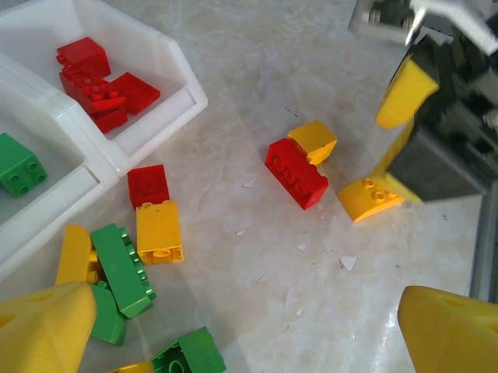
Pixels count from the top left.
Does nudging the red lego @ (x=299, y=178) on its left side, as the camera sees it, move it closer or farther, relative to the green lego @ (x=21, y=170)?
Farther.
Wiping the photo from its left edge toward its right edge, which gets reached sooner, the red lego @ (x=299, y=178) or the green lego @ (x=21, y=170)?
The green lego.
